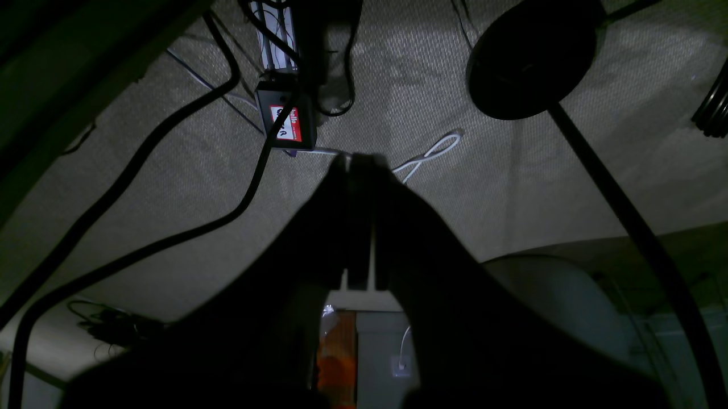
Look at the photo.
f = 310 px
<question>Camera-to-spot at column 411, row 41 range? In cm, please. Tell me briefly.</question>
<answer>47.4 cm, roughly.</answer>
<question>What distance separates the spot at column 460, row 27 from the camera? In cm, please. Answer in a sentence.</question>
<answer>That's 46.0 cm.</answer>
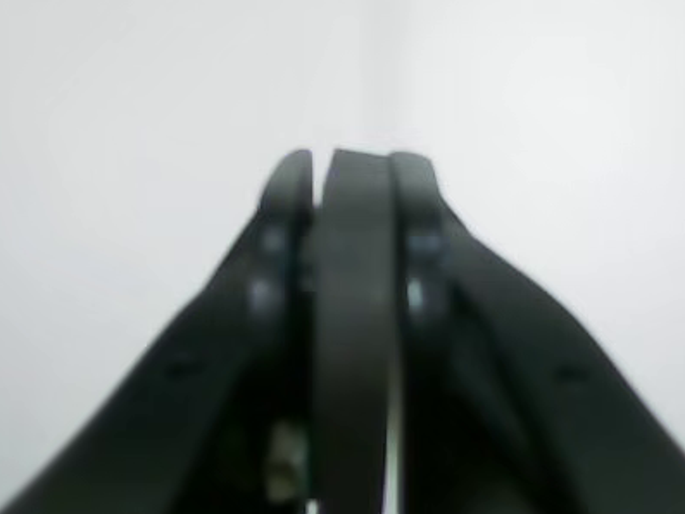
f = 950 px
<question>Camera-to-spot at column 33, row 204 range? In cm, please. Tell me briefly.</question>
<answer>23.0 cm, roughly.</answer>
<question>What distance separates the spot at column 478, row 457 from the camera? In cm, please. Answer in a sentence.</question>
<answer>That's 8.3 cm.</answer>
